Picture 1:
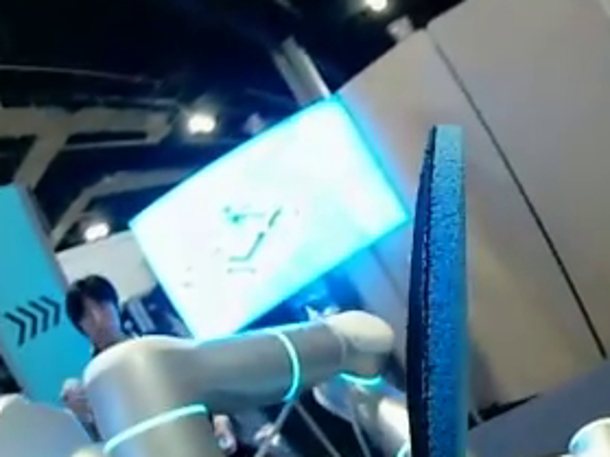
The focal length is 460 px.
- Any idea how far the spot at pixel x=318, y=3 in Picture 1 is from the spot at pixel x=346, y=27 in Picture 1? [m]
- 0.47 m.
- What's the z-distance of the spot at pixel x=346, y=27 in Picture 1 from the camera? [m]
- 5.05 m.
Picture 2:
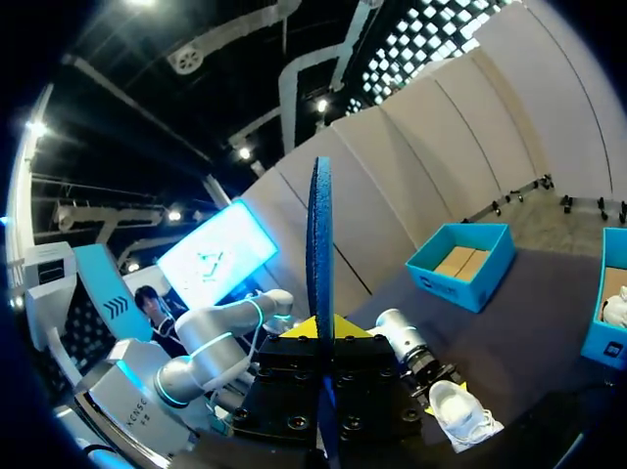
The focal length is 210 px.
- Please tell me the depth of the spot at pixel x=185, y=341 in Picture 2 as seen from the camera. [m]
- 0.33 m.
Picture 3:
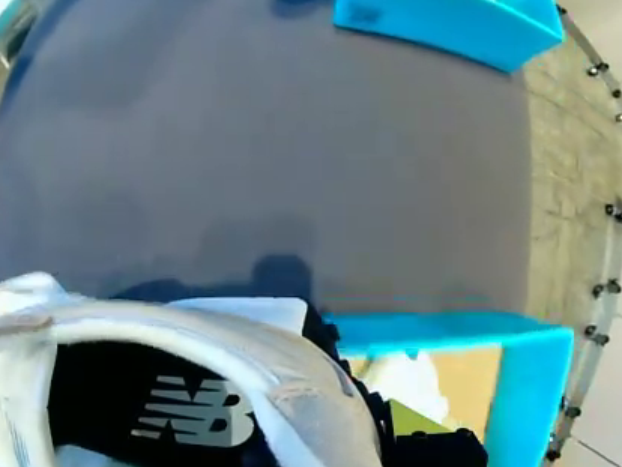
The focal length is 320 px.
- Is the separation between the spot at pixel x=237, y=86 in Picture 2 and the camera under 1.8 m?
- No.
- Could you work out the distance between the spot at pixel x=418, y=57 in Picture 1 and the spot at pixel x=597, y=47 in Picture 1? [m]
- 0.75 m.
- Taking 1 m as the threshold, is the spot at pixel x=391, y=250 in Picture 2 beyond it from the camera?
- Yes.
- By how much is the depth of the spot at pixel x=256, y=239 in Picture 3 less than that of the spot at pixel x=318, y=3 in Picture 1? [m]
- 4.66 m.
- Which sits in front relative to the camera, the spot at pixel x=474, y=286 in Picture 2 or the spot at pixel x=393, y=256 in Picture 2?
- The spot at pixel x=474, y=286 in Picture 2.
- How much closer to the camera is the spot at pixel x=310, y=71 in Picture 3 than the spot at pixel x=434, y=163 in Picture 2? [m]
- 1.70 m.
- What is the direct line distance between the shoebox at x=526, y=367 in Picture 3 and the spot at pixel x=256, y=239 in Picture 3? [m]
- 0.40 m.
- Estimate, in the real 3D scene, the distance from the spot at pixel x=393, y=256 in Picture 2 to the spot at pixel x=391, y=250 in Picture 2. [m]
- 0.07 m.
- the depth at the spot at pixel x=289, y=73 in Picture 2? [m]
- 3.47 m.
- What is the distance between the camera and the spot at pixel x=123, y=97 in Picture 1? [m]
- 5.07 m.
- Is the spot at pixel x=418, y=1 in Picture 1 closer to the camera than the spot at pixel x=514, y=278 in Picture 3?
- No.
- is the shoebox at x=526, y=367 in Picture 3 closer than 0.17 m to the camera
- No.
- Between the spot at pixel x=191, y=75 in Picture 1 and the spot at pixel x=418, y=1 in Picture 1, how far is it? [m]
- 2.77 m.
